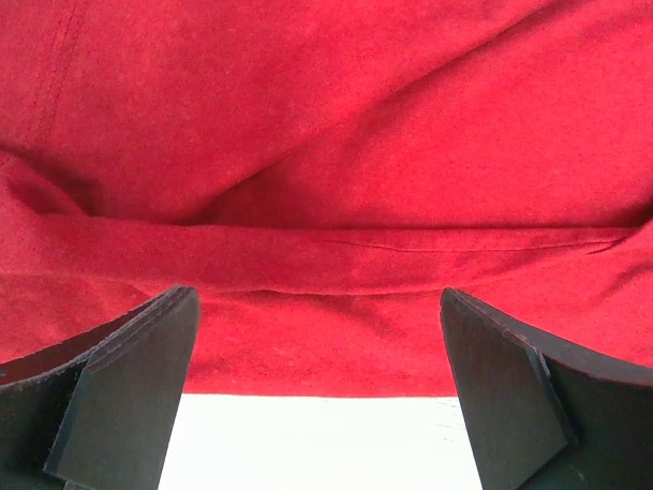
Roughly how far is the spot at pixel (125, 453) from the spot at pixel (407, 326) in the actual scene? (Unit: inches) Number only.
6.3
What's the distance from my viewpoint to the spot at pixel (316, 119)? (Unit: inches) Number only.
7.8
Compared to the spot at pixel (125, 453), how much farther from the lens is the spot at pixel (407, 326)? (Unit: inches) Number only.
5.2
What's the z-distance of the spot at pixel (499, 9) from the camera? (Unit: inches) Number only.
7.6
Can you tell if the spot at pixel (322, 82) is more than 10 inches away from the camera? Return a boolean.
false
